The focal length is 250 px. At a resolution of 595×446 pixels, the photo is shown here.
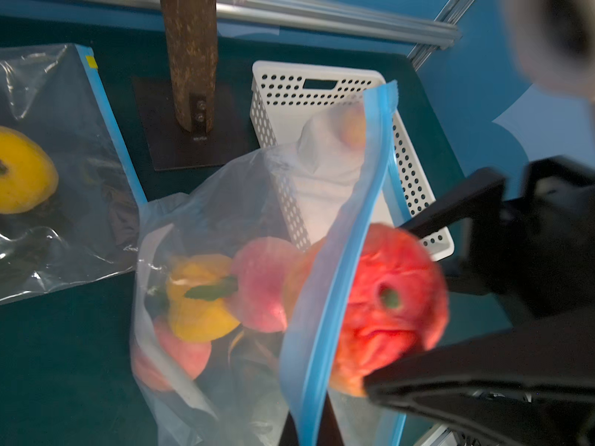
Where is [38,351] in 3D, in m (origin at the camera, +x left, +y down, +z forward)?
(0.258, 0.120, 0.253)

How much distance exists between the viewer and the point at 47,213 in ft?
0.94

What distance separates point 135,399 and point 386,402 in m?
0.29

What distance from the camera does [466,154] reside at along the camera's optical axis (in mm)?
610

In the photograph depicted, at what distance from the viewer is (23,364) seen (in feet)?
0.81

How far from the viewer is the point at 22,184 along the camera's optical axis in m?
0.25

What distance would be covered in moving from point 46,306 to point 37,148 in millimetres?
150

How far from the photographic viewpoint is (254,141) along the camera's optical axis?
40.9cm

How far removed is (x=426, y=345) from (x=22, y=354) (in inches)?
14.31

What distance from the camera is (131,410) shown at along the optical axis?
26.1 cm

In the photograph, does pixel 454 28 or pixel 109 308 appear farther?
pixel 454 28

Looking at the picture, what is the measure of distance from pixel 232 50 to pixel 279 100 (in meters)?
0.12

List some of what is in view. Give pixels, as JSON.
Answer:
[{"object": "zip-top bag", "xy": [209, 232]}]

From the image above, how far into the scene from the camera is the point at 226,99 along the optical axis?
416 millimetres

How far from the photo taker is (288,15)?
1.505 feet

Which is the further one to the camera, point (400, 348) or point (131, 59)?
point (131, 59)

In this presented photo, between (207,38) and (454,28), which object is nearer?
(207,38)

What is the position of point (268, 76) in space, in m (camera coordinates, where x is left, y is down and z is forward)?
(0.042, -0.197, 0.381)
